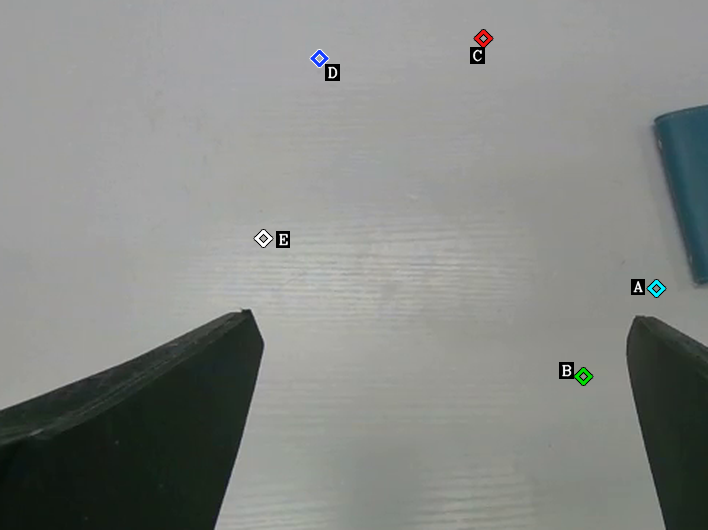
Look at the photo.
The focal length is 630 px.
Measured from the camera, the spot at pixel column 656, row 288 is fourteen inches away.
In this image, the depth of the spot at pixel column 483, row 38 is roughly fifteen inches.
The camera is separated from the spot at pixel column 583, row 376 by fourteen inches.
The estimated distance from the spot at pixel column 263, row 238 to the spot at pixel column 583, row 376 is eight inches.
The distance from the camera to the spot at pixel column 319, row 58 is fifteen inches.
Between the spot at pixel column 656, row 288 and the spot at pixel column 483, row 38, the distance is seven inches.
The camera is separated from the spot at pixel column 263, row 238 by fifteen inches.
